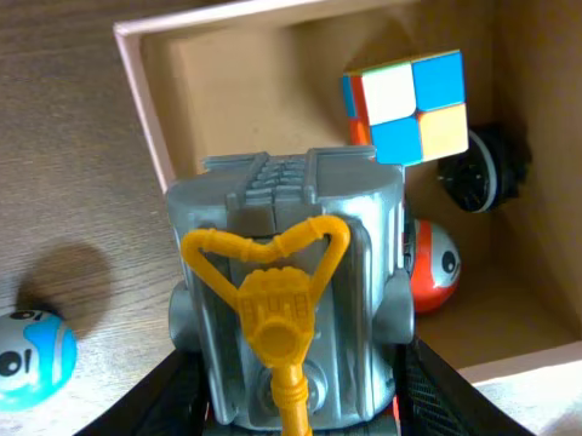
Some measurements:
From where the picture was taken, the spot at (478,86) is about 23.9 centimeters away.
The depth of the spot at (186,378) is 7.7 centimeters.
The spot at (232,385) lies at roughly 7.7 centimeters from the camera.
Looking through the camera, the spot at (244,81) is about 23.0 centimeters away.
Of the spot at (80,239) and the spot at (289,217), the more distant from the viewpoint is the spot at (80,239).
